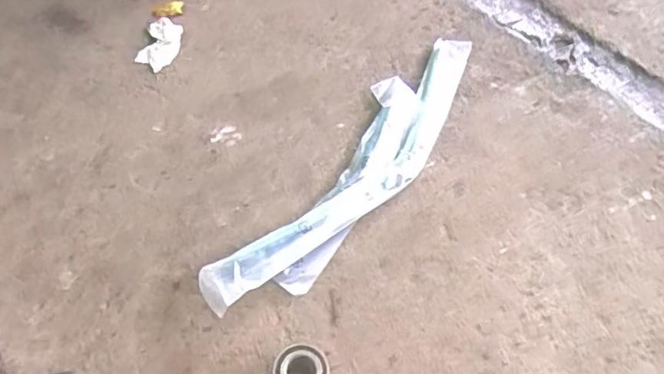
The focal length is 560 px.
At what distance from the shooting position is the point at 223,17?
0.941 meters

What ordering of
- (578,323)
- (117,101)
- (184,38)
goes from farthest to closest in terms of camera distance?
(184,38) → (117,101) → (578,323)

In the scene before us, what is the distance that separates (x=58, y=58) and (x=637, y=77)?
0.915 metres

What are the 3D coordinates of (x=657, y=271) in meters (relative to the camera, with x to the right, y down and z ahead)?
(0.411, 0.106, 0.707)

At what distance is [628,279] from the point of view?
697 millimetres

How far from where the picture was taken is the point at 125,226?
0.695 metres

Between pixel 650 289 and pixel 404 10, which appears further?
pixel 404 10

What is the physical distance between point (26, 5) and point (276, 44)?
413 mm

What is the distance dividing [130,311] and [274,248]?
0.587ft

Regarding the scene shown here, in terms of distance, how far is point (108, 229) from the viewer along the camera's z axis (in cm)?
69.2

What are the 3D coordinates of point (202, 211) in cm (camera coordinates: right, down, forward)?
(-16.5, 3.1, 71.3)

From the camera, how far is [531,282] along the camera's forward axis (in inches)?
27.04

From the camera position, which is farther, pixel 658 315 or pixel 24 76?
pixel 24 76

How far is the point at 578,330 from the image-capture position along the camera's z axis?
655 millimetres

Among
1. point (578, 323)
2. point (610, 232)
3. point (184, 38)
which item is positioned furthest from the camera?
point (184, 38)

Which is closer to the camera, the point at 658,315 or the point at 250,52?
the point at 658,315

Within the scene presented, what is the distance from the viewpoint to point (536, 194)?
76.4 centimetres

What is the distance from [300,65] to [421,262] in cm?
37.5

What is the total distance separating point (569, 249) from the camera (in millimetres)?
717

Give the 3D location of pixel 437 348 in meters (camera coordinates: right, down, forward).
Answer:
(0.120, 0.183, 0.635)

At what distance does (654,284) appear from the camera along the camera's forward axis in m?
0.695

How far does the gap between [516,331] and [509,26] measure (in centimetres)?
56.3

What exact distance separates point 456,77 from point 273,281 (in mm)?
448
